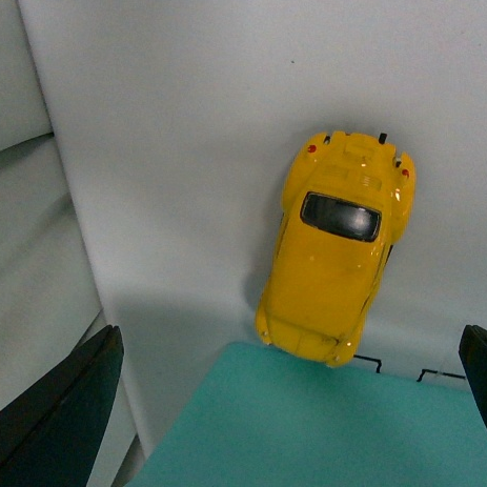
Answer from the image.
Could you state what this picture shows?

The picture shows a yellow toy car on a pale surface next to a flat teal area, with dark gripper fingers at the edges.

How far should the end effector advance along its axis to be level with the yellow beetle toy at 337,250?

About 4.3 cm, forward only.

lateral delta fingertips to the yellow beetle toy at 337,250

It comes to 2.2 cm right.

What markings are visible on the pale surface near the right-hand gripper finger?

Thin black lines are visible on the pale surface, along the edge of the teal area.

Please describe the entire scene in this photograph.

A yellow toy car with a dark window rests on a plain, pale surface, beside a flat teal area at the bottom of the view. Folds of pale material or panelling appear along the left side. Dark gripper fingers enter from the lower left and right edges.

